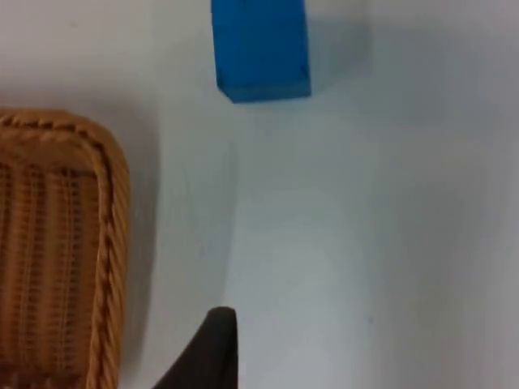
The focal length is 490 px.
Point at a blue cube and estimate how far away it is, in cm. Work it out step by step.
Pixel: (261, 49)
Endpoints: (214, 52), (307, 46)
Size in pixels = sqrt((307 - 214)^2 + (52 - 46)^2) = 93 px
Physical size: about 5.0 cm
Distance from the camera = focal length * physical size / size in pixels = 490 * 5.0 / 93 = 26.3 cm
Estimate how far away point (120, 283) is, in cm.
25.9
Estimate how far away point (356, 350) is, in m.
0.303
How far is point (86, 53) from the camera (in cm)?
32.9
